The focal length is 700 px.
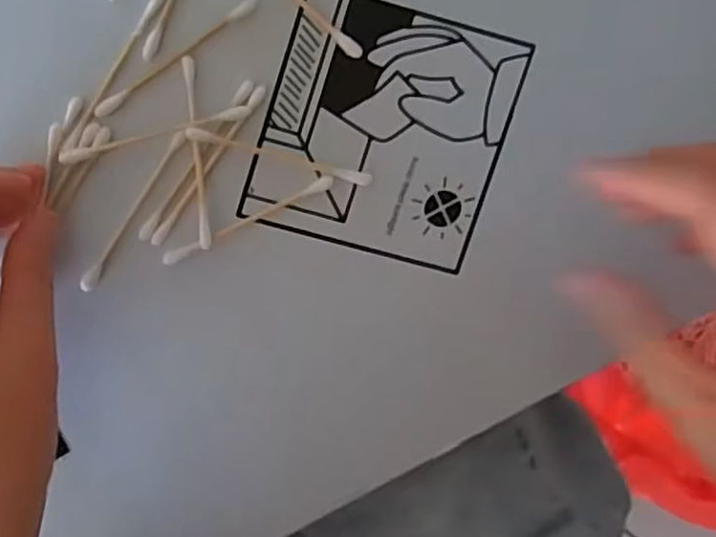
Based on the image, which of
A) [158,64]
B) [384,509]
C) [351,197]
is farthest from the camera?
[384,509]

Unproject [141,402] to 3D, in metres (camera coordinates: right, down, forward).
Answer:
(-0.091, 0.056, 0.287)

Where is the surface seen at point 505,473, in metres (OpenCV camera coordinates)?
(0.061, 0.087, 0.322)

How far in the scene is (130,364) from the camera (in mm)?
282

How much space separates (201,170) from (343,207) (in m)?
0.06

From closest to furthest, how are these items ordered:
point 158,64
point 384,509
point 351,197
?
point 158,64
point 351,197
point 384,509

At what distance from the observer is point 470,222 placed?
0.924ft

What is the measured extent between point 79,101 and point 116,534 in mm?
178

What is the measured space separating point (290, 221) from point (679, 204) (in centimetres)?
12.8

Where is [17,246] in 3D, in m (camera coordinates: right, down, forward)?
(-0.116, -0.008, 0.225)

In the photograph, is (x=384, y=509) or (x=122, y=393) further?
(x=384, y=509)

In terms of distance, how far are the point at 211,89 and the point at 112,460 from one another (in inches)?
6.22

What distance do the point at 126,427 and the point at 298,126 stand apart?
14.3 centimetres

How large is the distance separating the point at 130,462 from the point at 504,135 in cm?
20.1

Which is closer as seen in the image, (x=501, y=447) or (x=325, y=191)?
(x=325, y=191)

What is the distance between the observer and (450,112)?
272 mm

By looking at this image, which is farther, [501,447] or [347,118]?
[501,447]

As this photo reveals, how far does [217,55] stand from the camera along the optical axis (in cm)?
25.0

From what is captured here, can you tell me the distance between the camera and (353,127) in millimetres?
266

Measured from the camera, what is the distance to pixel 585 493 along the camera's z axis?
1.092 feet

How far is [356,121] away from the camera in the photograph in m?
0.27

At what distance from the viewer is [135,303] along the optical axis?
0.909ft

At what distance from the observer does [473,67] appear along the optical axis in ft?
0.89
